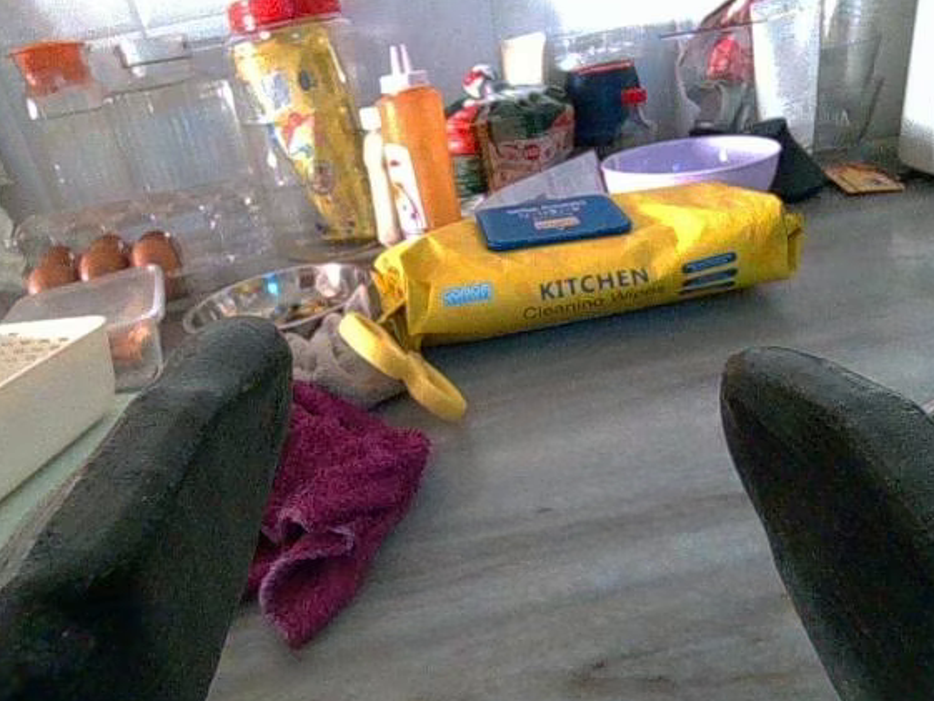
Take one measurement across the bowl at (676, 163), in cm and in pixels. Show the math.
Real size: about 14.2 cm
Endpoints: (603, 164), (776, 162)
Size in the image = sqrt((776 - 603)^2 + (164 - 162)^2) = 173 px
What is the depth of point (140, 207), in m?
0.62
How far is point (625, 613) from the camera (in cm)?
21.6
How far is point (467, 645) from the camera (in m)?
0.21
